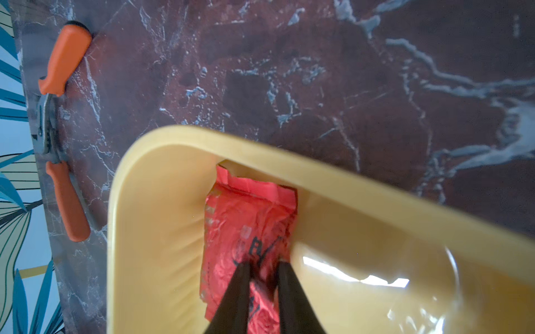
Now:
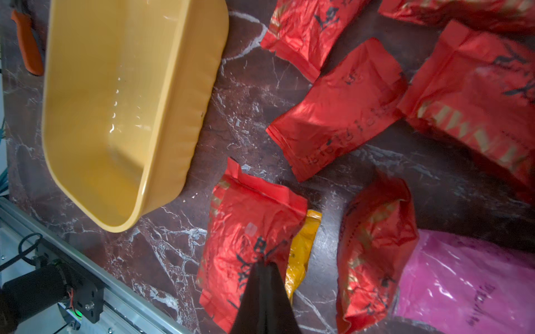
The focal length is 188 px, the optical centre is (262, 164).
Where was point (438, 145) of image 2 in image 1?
out of view
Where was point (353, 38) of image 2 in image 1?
out of view
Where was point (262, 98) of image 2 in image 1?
out of view
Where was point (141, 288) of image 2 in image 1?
out of view
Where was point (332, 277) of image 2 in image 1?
out of view
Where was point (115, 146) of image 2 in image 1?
out of view
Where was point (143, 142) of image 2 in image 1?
out of view
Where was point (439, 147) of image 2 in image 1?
out of view
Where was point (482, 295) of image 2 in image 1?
out of view
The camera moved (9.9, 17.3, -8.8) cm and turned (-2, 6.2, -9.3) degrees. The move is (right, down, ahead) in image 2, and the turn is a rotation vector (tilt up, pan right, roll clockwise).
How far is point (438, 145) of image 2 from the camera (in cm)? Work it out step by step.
Match in image 1: out of view, so can't triangulate
Depth by eye ≈ 13.2 cm
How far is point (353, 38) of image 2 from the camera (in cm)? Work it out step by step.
Match in image 1: out of view, so can't triangulate
Depth by eye ≈ 14.5 cm
